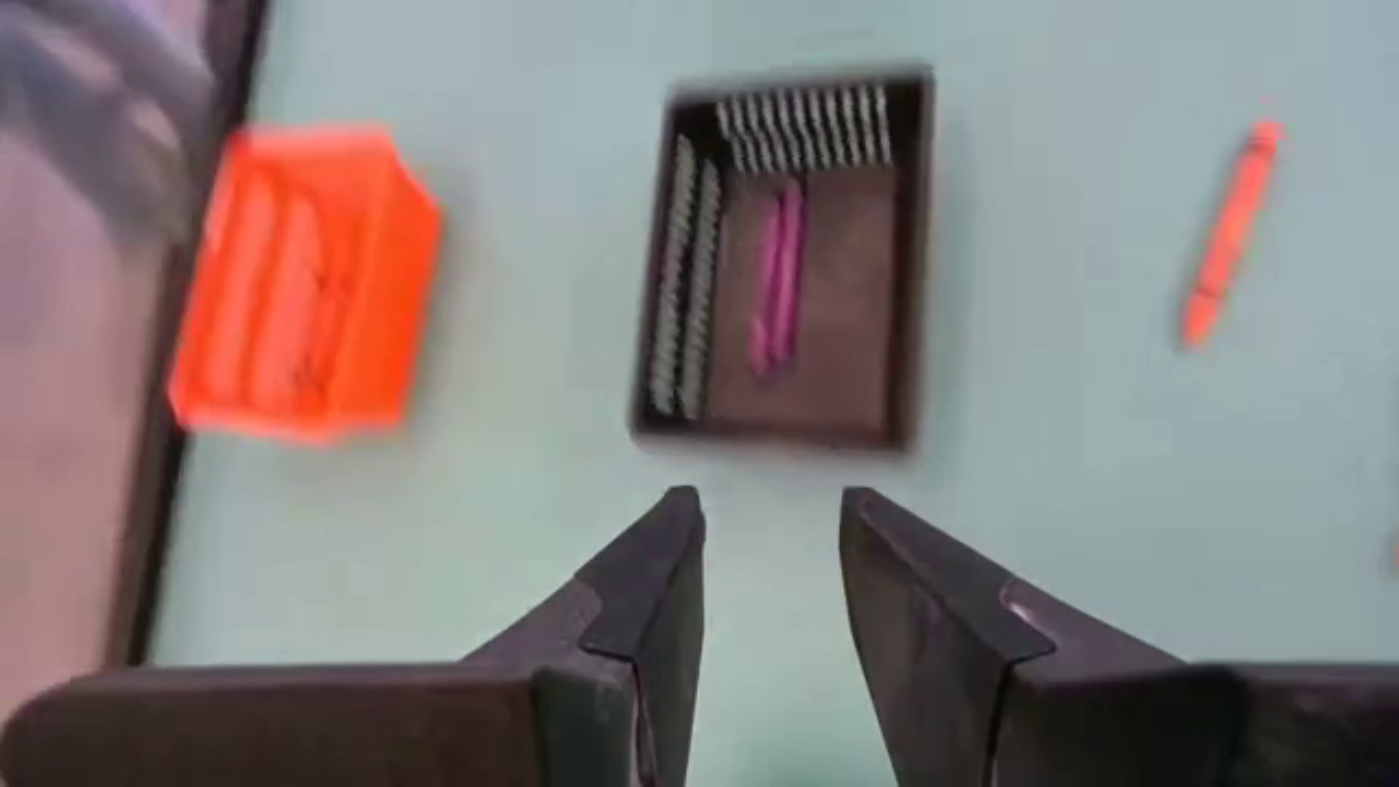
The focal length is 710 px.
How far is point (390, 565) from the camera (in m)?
0.379
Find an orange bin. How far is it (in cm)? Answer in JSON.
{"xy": [322, 221], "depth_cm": 40.5}
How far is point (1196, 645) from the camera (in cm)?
27.3
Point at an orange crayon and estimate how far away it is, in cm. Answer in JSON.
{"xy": [1255, 162], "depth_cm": 29.0}
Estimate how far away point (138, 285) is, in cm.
47.0
